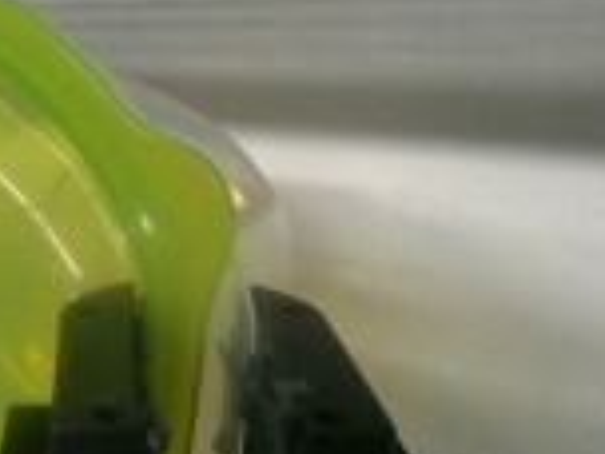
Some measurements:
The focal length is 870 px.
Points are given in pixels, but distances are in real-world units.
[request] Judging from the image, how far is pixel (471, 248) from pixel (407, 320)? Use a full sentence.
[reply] The distance separating pixel (471, 248) and pixel (407, 320) is roughly 0.019 metres.
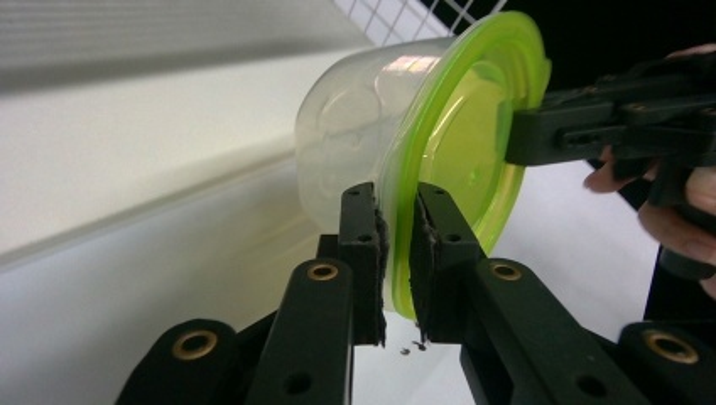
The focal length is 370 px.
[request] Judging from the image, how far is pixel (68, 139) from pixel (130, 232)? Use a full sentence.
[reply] The distance separating pixel (68, 139) and pixel (130, 232) is roughly 0.052 metres.
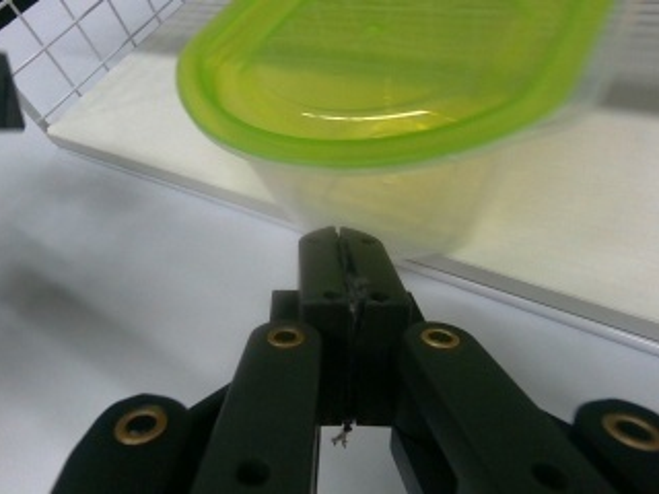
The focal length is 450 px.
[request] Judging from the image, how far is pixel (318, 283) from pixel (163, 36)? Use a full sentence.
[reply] The distance separating pixel (318, 283) and pixel (163, 36) is roughly 0.250 metres.
